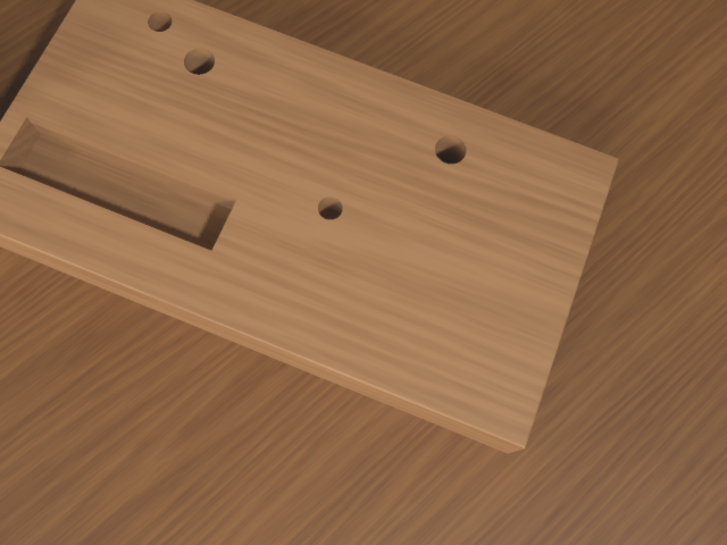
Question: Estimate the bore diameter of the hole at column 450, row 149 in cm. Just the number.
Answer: 1.1

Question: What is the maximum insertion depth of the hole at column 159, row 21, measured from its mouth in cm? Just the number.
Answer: 0.8

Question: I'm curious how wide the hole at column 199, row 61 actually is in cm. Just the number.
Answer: 1.1

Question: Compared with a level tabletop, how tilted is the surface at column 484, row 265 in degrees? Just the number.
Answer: 0

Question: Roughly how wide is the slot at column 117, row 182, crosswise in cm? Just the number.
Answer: 2.0

